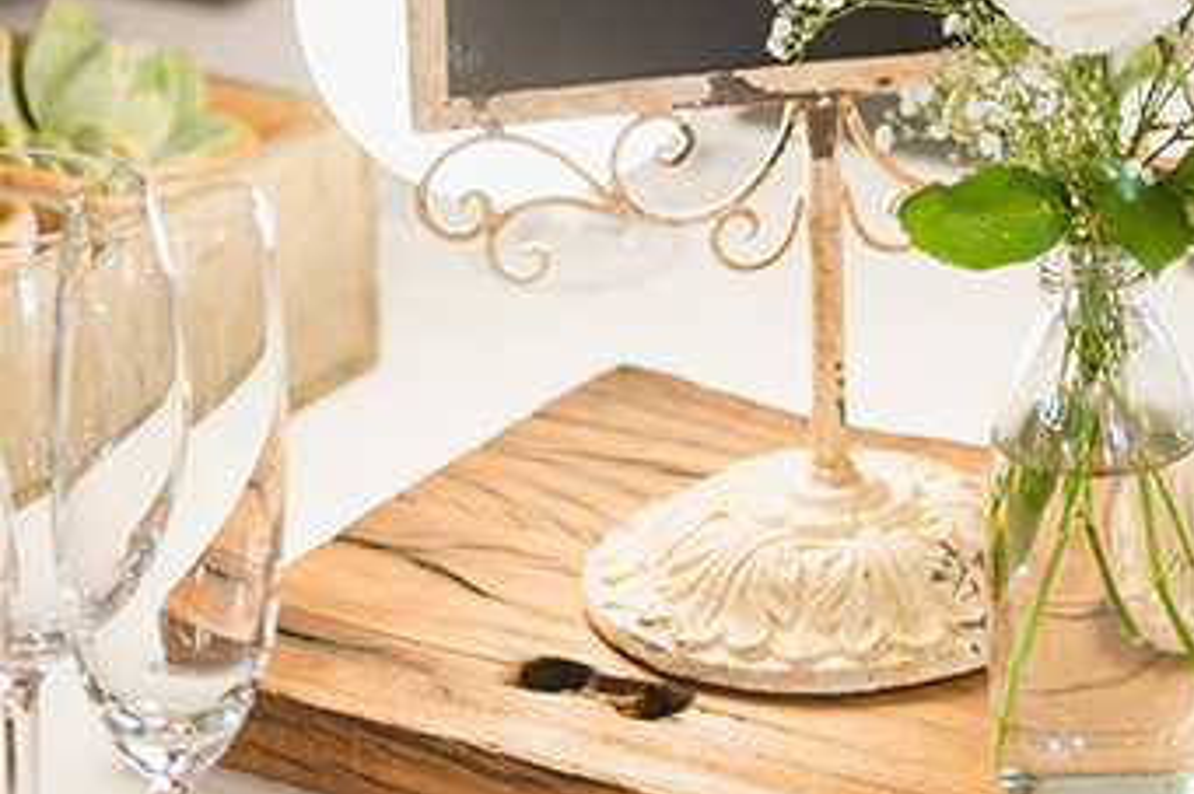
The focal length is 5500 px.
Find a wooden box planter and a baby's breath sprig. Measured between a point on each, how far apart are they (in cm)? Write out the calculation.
Wooden box planter: pixel (313, 232), depth ≈ 157.8 cm
Baby's breath sprig: pixel (1101, 106), depth ≈ 129.5 cm
Gap across the image ≈ 23.5 cm
Depth gap = 157.8 − 129.5 = 28.3 cm
Total distance = √(gap across the image² + depth gap²) = √(23.5² + 28.3²) = 36.8 cm
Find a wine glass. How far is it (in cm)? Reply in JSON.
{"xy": [173, 631], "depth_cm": 120.5}
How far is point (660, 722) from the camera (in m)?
1.360
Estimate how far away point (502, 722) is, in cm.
135.4
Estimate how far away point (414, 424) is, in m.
1.577
